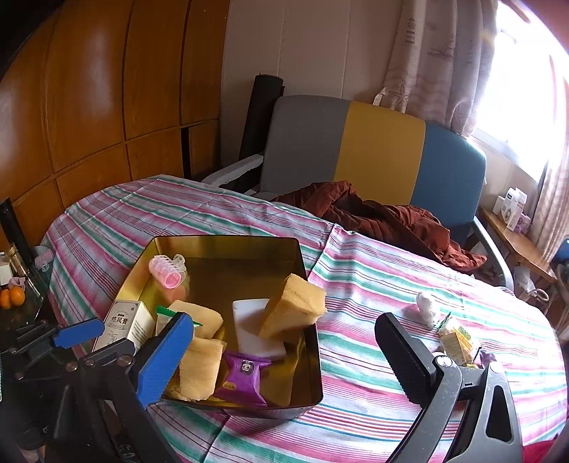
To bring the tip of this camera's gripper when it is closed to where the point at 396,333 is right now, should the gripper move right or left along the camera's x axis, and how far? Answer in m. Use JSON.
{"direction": "right", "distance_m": 0.052}

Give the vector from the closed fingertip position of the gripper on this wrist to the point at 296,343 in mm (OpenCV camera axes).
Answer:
(17, 88, 144)

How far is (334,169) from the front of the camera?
985 mm

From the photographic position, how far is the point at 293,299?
0.758 feet

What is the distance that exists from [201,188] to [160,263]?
419mm

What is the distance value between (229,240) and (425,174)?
0.939 meters

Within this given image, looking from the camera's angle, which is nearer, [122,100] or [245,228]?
[245,228]

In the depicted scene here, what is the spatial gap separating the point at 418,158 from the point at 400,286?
756mm

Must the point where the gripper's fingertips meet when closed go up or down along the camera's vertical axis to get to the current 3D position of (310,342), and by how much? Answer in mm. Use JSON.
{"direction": "down", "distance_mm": 81}

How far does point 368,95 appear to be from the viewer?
37.55 inches

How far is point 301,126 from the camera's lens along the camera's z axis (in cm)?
97.4

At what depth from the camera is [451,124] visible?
0.745 meters

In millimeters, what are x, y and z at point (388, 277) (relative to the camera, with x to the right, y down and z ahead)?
(219, 58, 413)

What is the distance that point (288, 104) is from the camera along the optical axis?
96.5cm

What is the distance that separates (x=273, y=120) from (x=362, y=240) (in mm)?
867

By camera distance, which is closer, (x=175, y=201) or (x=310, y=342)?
(x=310, y=342)

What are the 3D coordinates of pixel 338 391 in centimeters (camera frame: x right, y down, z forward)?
(7.1, 18.2, 23.1)

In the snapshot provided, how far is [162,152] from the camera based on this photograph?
1.004 metres

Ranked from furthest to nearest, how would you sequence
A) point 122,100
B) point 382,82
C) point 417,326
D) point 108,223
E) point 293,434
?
point 382,82, point 122,100, point 108,223, point 417,326, point 293,434

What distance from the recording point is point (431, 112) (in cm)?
78.6

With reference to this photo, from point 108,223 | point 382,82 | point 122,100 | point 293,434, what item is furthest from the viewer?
point 382,82

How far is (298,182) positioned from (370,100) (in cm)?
67.0

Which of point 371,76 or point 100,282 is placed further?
point 371,76

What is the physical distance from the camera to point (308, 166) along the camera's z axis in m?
1.030

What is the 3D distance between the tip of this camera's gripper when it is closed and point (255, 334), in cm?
16.1

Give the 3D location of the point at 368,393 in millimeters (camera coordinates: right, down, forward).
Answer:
(114, 191, 228)

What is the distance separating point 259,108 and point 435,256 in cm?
114.3
